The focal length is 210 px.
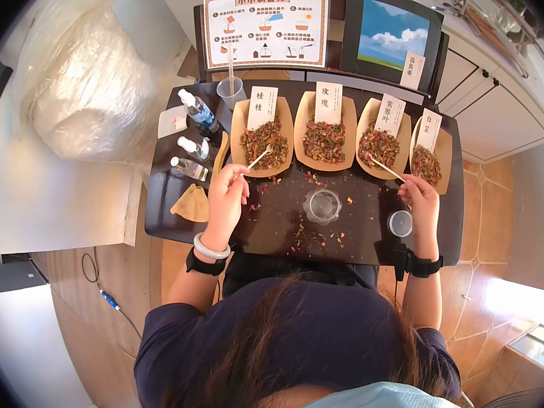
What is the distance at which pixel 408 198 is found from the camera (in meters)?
0.34

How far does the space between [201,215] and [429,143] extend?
0.54 metres

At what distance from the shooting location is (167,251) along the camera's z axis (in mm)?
1116

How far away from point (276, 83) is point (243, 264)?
1.316 ft

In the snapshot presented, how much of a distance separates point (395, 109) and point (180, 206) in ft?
1.69

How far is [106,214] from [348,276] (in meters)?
1.53

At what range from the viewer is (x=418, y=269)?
0.29 m

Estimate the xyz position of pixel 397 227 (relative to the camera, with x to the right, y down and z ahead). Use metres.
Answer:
(0.257, 0.047, 0.372)

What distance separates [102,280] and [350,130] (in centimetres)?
185.2

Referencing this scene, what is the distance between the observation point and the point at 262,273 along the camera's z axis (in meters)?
0.41

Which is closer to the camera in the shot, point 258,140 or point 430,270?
point 430,270

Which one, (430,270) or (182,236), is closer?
(430,270)

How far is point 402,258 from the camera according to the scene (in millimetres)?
319

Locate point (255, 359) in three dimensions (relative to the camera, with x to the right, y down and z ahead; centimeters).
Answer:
(-1.6, 13.8, 14.8)

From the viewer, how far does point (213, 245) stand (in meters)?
0.31

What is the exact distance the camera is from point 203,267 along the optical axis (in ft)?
1.05

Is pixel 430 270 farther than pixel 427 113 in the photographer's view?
No

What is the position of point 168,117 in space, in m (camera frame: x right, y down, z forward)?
(-0.266, -0.222, 0.452)

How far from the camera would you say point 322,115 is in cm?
40.4

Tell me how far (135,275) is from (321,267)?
51.64 inches

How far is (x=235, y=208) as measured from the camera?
319mm
